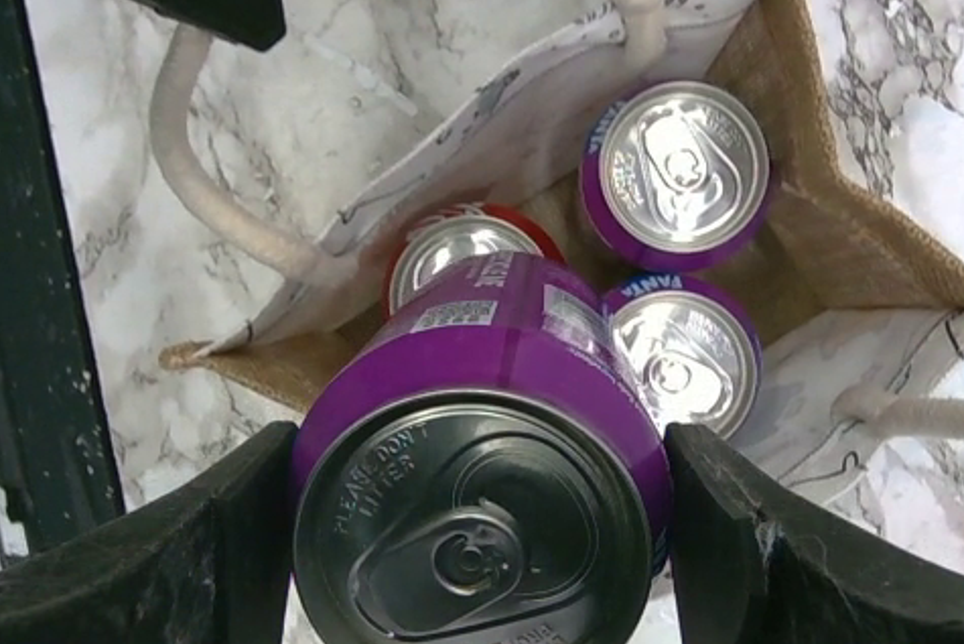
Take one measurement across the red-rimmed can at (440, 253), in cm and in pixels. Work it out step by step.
Actual size: about 5.1 cm
Opposite edges: (388, 270), (537, 224)
Apparent size = sqrt((537 - 388)^2 + (270 - 224)^2) = 156 px
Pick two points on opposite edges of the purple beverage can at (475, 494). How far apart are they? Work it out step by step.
Actual size: about 5.9 cm
Opposite edges: (296, 574), (649, 418)
Apparent size = sqrt((649 - 296)^2 + (574 - 418)^2) = 386 px
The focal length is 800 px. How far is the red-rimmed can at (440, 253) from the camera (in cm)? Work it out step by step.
Depth = focal length * actual size / apparent size = 800 * 5.1 / 156 = 26.2 cm
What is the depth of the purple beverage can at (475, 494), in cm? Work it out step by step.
Depth = focal length * actual size / apparent size = 800 * 5.9 / 386 = 12.2 cm
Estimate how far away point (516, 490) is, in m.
0.12
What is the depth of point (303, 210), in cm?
37.4
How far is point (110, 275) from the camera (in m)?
0.38
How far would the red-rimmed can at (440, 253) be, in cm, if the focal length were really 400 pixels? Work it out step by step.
Depth = focal length * actual size / apparent size = 400 * 5.1 / 156 = 13.1 cm
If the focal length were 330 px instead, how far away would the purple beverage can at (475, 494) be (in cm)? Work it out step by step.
Depth = focal length * actual size / apparent size = 330 * 5.9 / 386 = 5.0 cm
